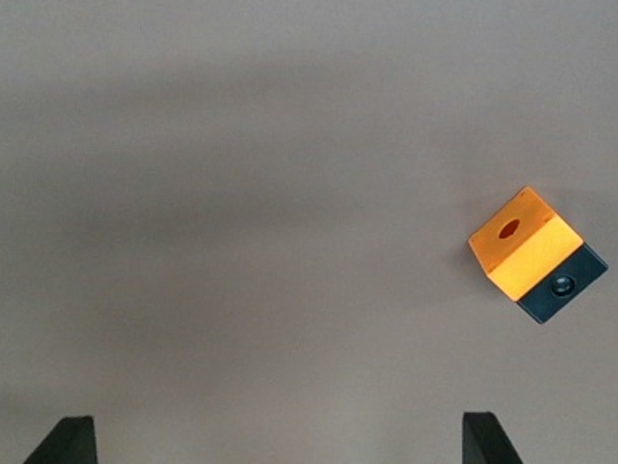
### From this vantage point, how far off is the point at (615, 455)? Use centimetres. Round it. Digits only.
63

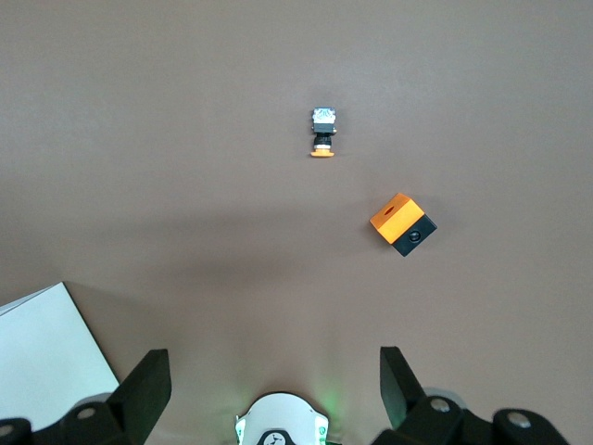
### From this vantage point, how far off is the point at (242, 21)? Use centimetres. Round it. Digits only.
57

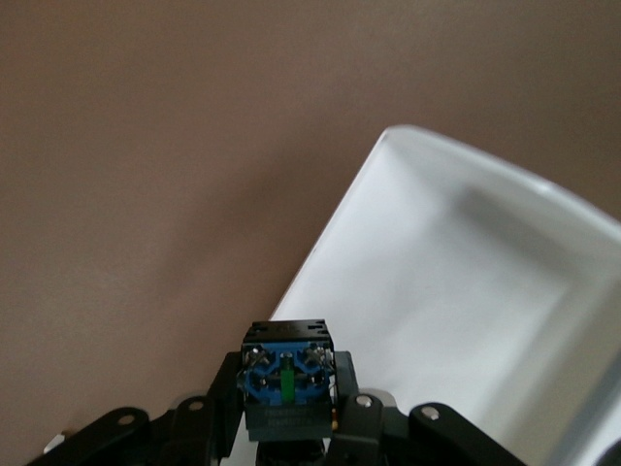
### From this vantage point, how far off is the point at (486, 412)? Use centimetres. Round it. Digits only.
24

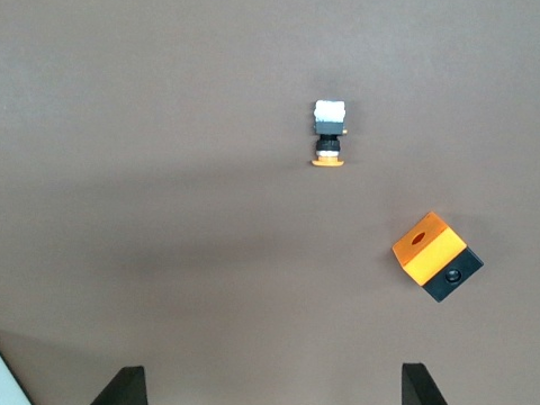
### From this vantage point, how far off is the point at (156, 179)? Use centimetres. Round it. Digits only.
57

